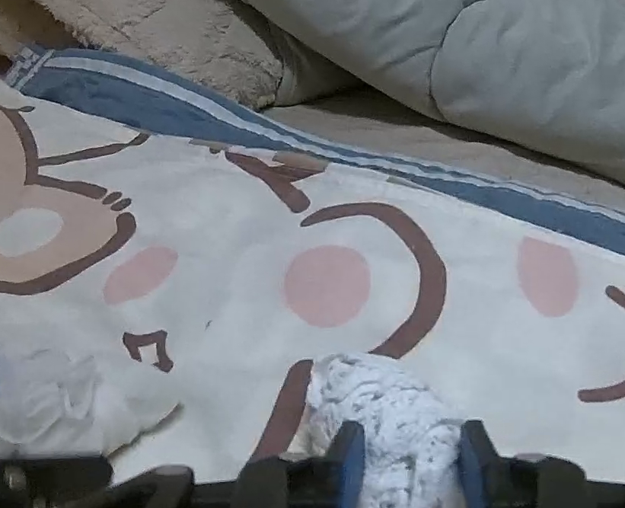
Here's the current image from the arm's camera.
Prompt: what depth is point (x=486, y=494) at
[centimeters] Round it. Format: JSON
Response: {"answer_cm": 9}

Prompt: how far away is point (x=486, y=494) from point (x=545, y=310)
[centimeters] Round it. Format: JSON
Response: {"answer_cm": 16}

Prompt: If you measured from the camera, would point (x=63, y=234) or point (x=155, y=114) be closer? Format: JSON
Response: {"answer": "point (x=63, y=234)"}

Prompt: depth of point (x=80, y=22) relative to point (x=444, y=202), how much more
[centimeters] Round it. Format: JSON
Response: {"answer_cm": 20}

Prompt: What's the depth of point (x=545, y=310) in this frame, in centimeters? Round it. Format: JSON
Response: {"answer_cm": 23}

Prompt: What's the camera depth reading for point (x=104, y=231), in centimeters? Round it. Format: JSON
Response: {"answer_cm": 33}

Prompt: Roughly how far is point (x=63, y=234) from point (x=444, y=202) in the actual scene, in centimeters? Round it. Format: JSON
Response: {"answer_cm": 23}

Prompt: How far is it from point (x=155, y=114) over to point (x=80, y=22), in centimeters? Round it. Format: JSON
Response: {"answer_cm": 16}

